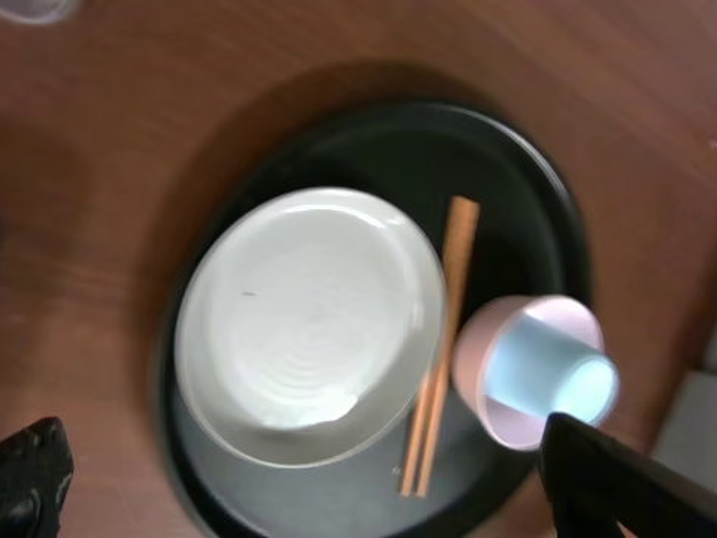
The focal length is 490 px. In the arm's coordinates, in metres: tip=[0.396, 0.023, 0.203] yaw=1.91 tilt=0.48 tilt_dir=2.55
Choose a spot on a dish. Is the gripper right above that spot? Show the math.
Dish: at (308, 323)
Where the gripper would land: (168, 266)
Gap right in the picture ≈ 0.089 m
Gap up in the picture ≈ -0.043 m
Picture right, in the arm's axes = (cos(yaw), sin(yaw)) = (cos(1.91), sin(1.91)) = (-0.333, 0.943)
Picture up, in the arm's axes = (-sin(yaw), cos(yaw)) = (-0.943, -0.333)
Move = gap right × picture right + gap up × picture up = 0.089 × (-0.333, 0.943) + (-0.043) × (-0.943, -0.333) = (0.011, 0.098) m
New position = tip + move = (0.396, 0.023) + (0.011, 0.098) = (0.407, 0.121) m
Distance to move = √(0.011² + 0.098²) = 0.099 m
Lined up (within 0.02 m)? 0.099 ≥ 0.02, so no
